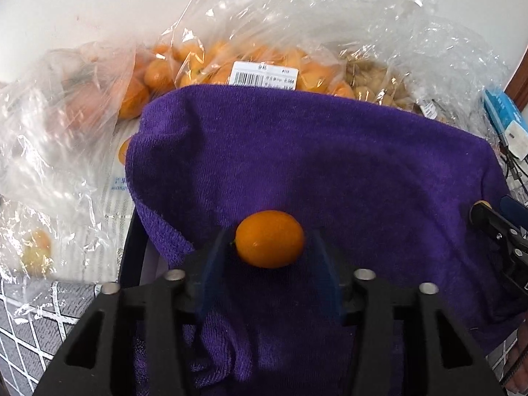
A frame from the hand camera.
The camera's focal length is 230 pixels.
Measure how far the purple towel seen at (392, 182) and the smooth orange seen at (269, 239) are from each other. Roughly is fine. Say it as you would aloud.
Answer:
twelve centimetres
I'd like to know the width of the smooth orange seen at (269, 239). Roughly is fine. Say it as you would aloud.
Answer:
three centimetres
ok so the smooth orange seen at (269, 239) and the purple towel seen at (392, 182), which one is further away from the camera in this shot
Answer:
the purple towel
